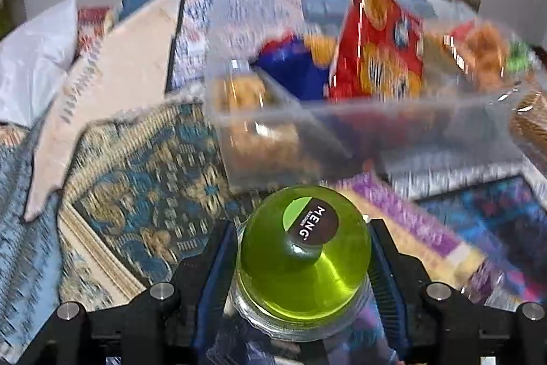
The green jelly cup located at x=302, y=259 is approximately 4.2 cm in width.
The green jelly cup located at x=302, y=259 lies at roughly 9.4 cm from the camera.
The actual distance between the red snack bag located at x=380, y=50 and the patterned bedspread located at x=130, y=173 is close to 19.5 cm.
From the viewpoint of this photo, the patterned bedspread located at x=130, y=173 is 21.8 cm away.
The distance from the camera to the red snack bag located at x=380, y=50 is 20.4 cm.
